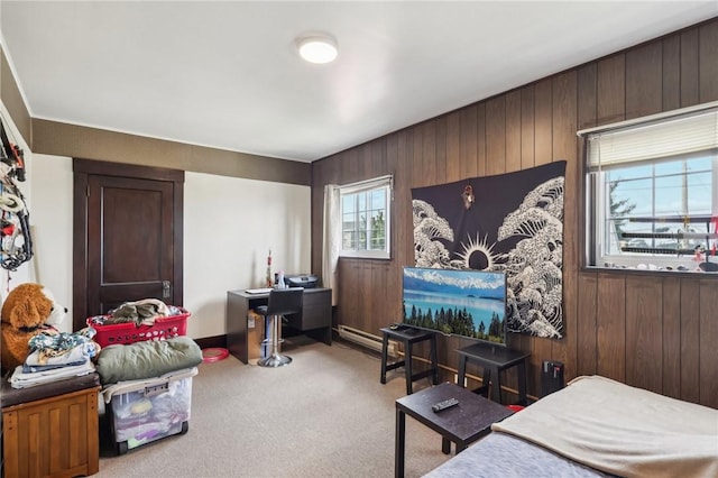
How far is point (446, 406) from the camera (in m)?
1.85
